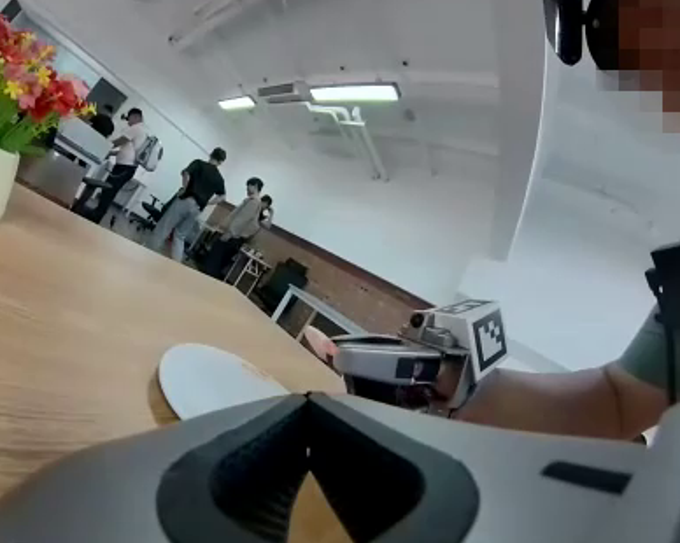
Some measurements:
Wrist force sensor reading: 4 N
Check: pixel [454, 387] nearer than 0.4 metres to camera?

Yes

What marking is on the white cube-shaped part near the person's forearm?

A black-and-white square marker

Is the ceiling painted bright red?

No, the ceiling is white.

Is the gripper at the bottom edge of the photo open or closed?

It looks open.

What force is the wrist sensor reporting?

The wrist force sensor is reporting 4 N.

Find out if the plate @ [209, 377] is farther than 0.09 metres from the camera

Yes

